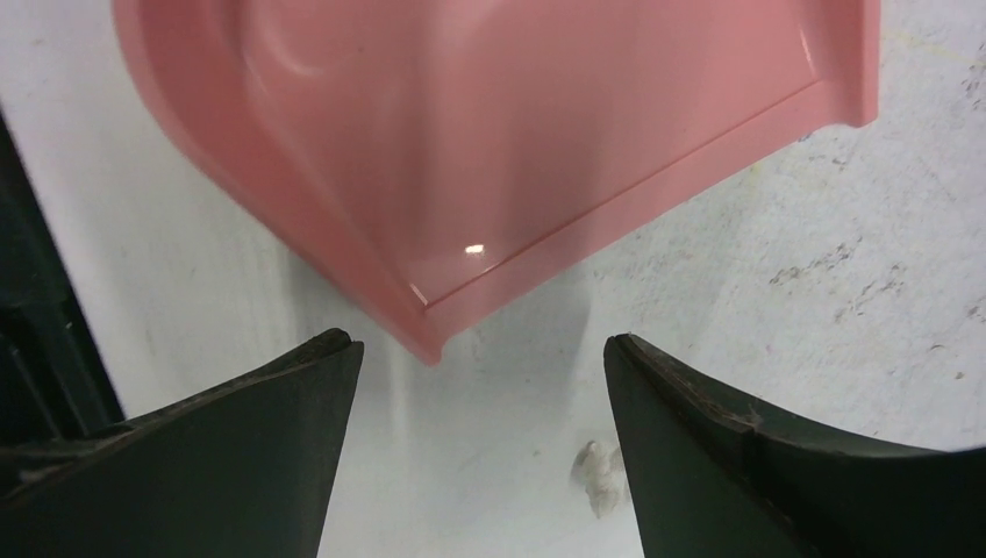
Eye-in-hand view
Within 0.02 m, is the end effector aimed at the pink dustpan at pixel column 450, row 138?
No.

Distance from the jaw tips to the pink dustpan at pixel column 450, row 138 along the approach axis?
About 1.2 in.

